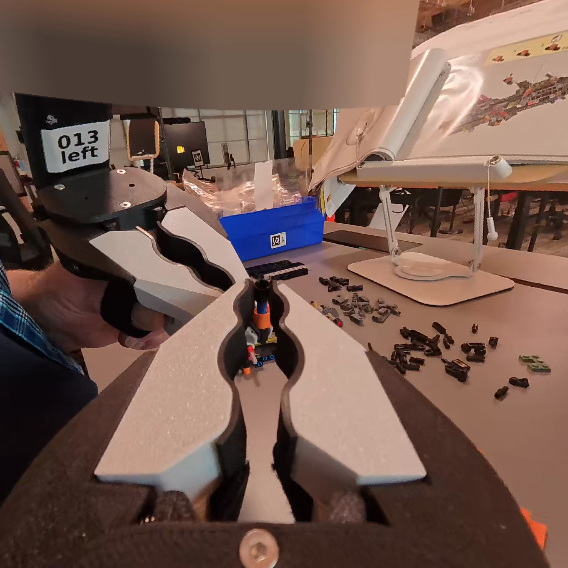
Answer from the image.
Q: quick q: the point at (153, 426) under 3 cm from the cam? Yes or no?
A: no
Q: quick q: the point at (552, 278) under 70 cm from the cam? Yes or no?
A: yes
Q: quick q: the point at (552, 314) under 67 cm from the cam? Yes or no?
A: yes
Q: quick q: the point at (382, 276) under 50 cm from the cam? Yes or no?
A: no
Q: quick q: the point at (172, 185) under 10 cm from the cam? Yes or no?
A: no
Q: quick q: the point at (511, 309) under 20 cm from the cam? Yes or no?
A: no
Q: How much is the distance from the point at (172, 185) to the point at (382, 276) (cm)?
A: about 43.7 cm
